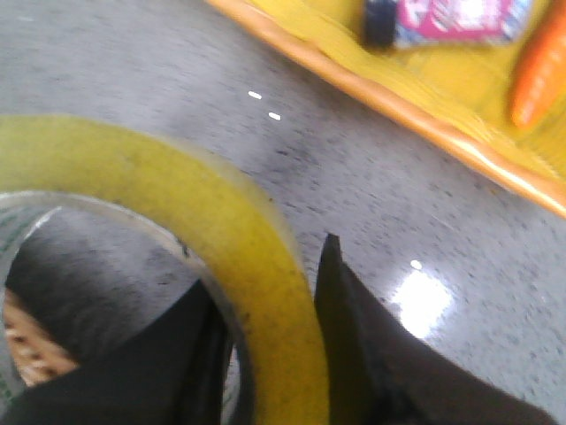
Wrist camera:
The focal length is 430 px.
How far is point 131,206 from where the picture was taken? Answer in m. 0.083 m
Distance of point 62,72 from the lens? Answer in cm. 28.2 cm
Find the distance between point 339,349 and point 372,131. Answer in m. 0.183 m
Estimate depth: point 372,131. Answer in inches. 10.1 in
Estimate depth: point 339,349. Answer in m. 0.092 m
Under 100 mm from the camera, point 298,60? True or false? false
